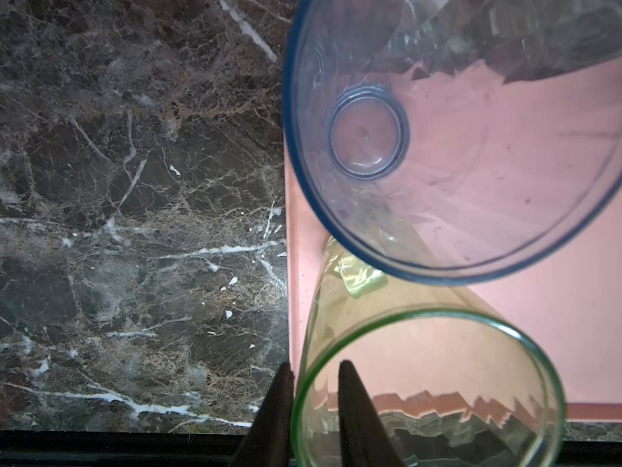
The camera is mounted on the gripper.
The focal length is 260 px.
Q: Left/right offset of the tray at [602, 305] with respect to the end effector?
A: right 0.247 m
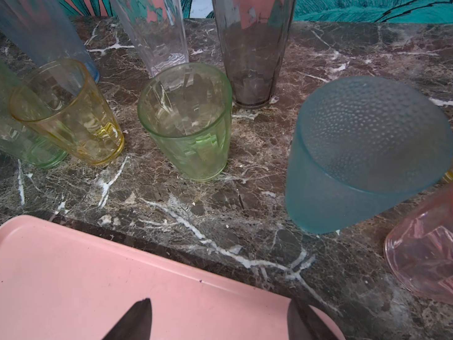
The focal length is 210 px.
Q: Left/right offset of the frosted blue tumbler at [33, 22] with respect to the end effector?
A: left 0.218 m
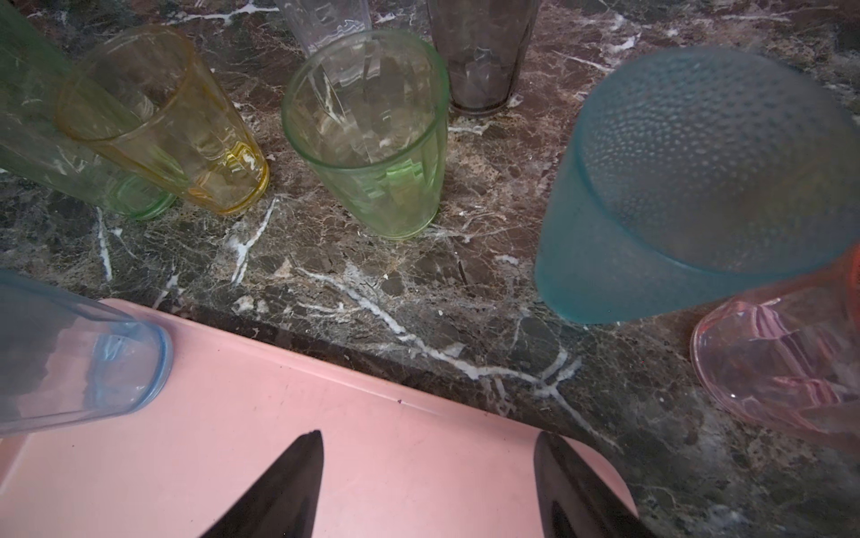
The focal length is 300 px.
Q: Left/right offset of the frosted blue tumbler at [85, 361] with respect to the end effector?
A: left 0.180 m
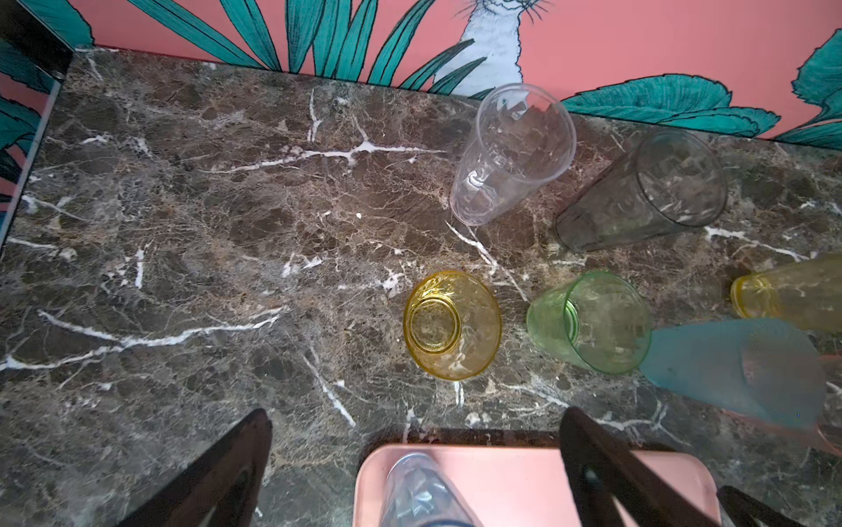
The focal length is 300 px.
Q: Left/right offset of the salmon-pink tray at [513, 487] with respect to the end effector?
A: right 0.106 m
